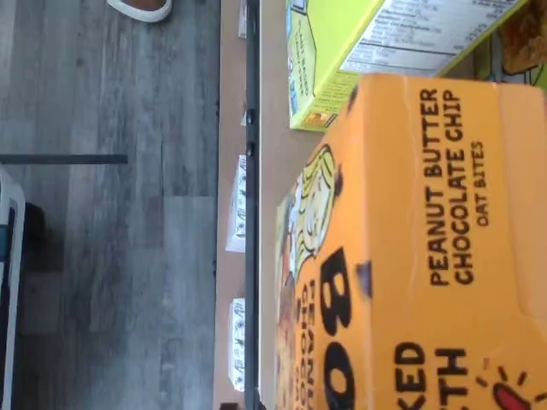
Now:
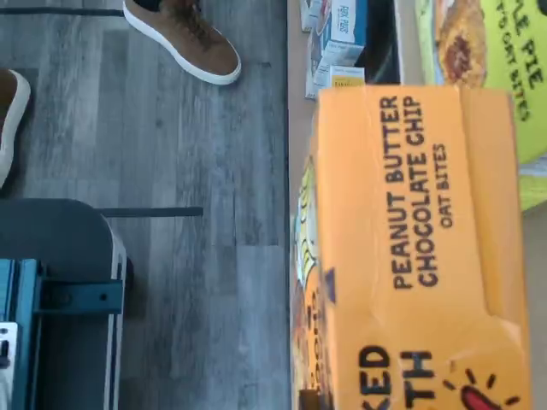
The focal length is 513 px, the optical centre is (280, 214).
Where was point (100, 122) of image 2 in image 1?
[14, 59]
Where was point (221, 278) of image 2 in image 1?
[146, 229]
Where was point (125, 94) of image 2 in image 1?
[42, 29]
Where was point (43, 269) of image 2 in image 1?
out of view
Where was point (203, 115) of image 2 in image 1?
[130, 55]
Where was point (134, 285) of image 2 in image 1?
[51, 236]
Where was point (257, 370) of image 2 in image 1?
[182, 324]
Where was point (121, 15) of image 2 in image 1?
out of view
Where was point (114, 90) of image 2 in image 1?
[30, 25]
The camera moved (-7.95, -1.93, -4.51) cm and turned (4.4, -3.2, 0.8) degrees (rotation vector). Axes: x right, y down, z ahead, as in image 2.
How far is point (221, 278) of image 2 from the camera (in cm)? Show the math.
Match in image 1: (146, 229)
Lens distortion: small
Corrected for the turn = (146, 229) rotated by (-4.4, 3.2, -0.8) degrees = (176, 270)
Disparity in x = 176 - 221 = -45 px
Pixels from centre = 176 - 280 = -104 px
Depth = (focal length * move right - pixels from centre * move ahead) / disparity = (513 * (-7.95) - (-104) * (-4.51)) / (-45) = (-4078.35 - 469.04) / (-45) = -4547.39 / (-45) = 101.1 cm
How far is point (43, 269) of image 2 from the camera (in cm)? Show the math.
Match in image 1: out of view, so can't triangulate
Depth ~ 66.4 cm
